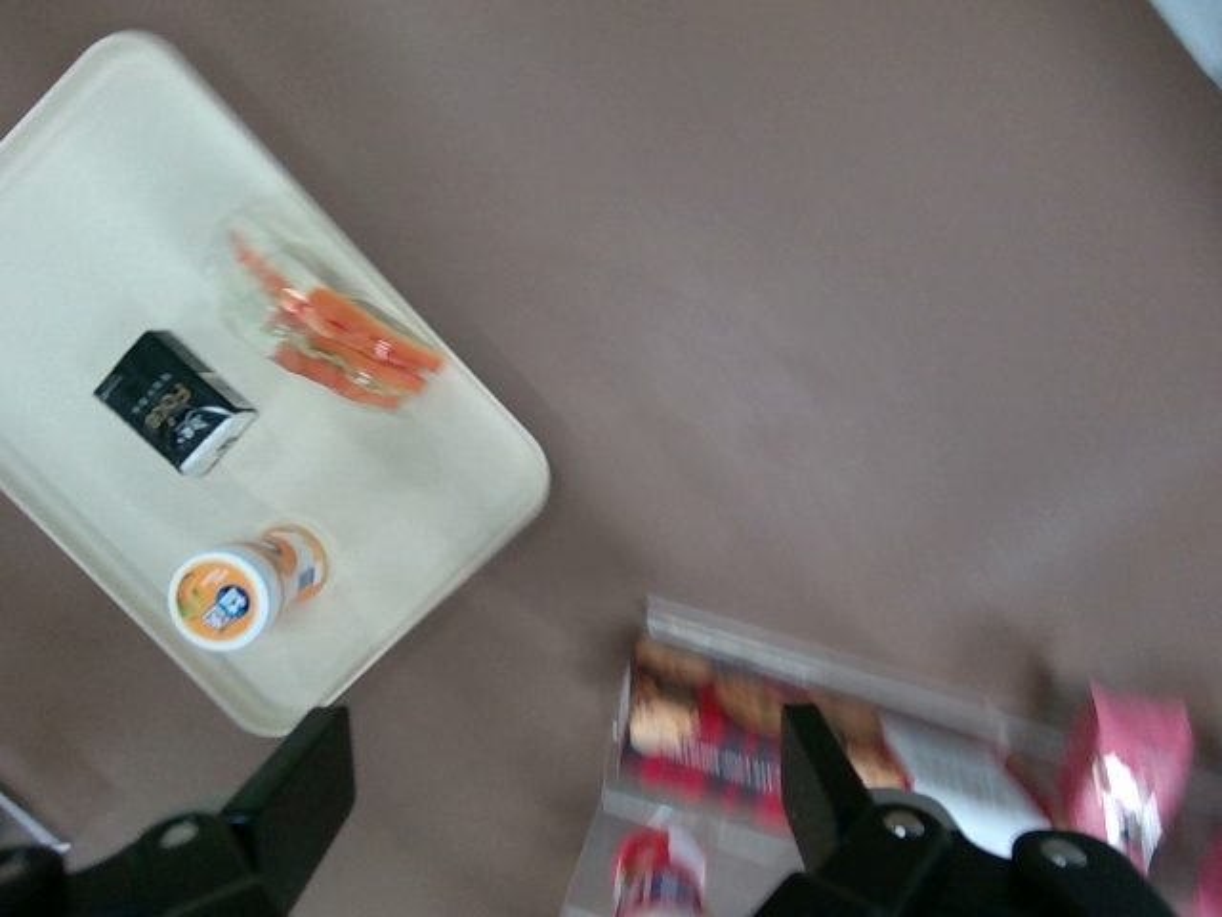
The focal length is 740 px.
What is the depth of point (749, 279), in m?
0.45
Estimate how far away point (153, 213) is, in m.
0.45
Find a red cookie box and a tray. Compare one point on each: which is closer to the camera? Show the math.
Red cookie box: pixel (736, 734), depth ~ 36.3 cm
Tray: pixel (115, 182), depth ~ 44.7 cm
Compare the depths: 36.3 < 44.7
Closer: red cookie box
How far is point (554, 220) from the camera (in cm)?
44.8
